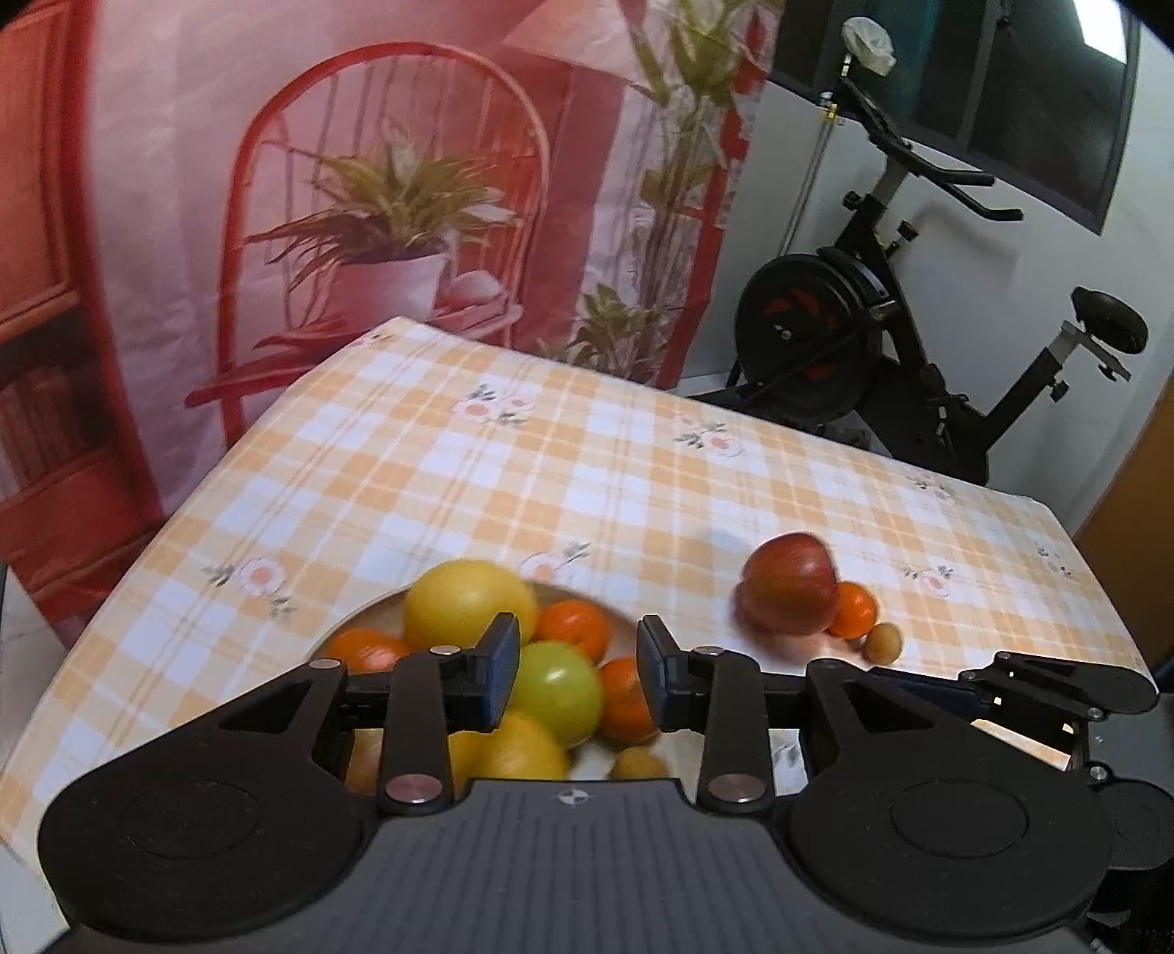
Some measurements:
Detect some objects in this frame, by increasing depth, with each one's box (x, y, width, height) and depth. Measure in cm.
yellow fruit: [476, 712, 93, 68], 17.3 cm
green apple: [508, 641, 96, 108], 20.7 cm
yellow fruit: [609, 746, 60, 34], 20.8 cm
orange fruit: [318, 627, 94, 47], 21.7 cm
orange fruit: [599, 657, 59, 89], 21.9 cm
yellow fruit: [403, 559, 136, 90], 22.4 cm
round plate: [309, 580, 394, 218], 23.1 cm
orange fruit: [533, 600, 77, 65], 25.2 cm
red apple: [735, 533, 103, 103], 28.2 cm
small brown fruit: [864, 622, 39, 44], 29.4 cm
orange fruit: [827, 581, 51, 58], 30.1 cm
black exercise bike: [696, 77, 452, 407], 127.8 cm

